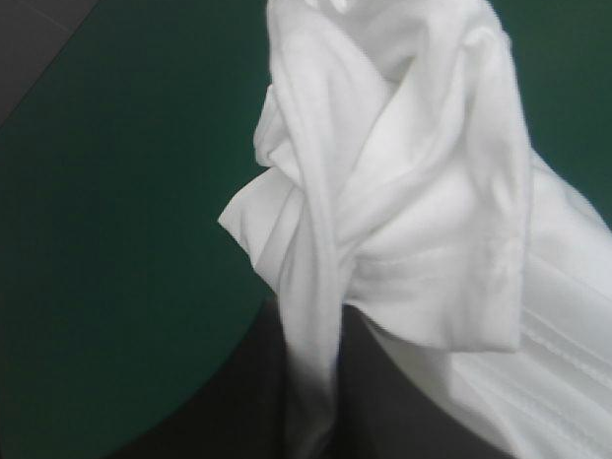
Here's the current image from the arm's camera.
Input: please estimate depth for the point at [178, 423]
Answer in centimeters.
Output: 7.0
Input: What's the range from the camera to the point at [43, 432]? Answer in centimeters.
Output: 39.7
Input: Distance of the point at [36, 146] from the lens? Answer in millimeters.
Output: 533
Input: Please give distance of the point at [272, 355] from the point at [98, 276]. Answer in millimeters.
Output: 363
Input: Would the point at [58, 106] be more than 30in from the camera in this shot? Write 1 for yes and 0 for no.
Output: 0
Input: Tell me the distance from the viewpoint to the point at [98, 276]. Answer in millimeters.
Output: 413
